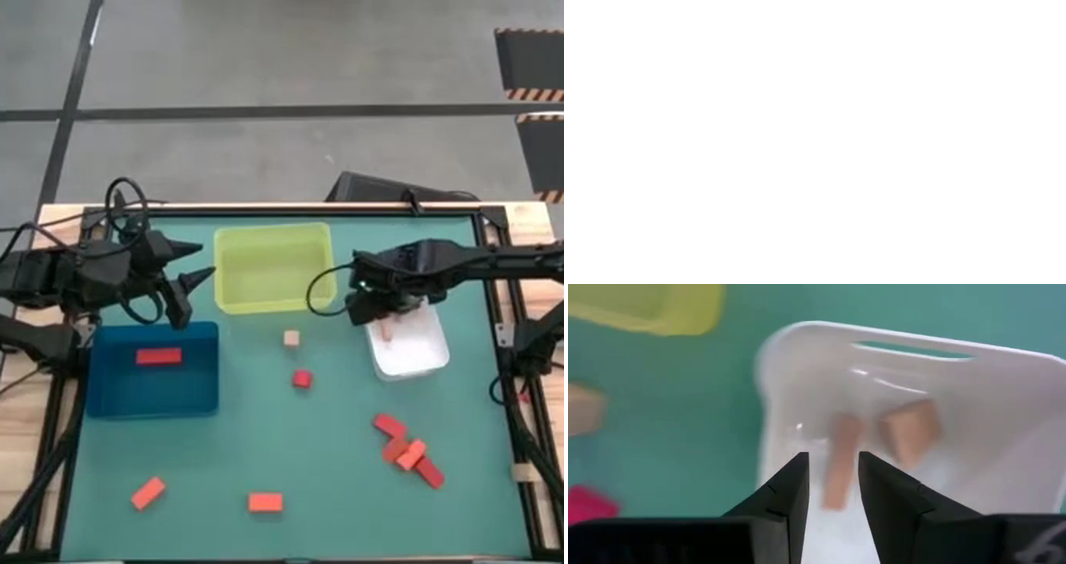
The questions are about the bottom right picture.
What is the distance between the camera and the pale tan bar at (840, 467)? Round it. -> 17cm
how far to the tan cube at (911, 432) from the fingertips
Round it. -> 7cm
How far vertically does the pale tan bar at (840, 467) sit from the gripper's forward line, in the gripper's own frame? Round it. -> down 3cm
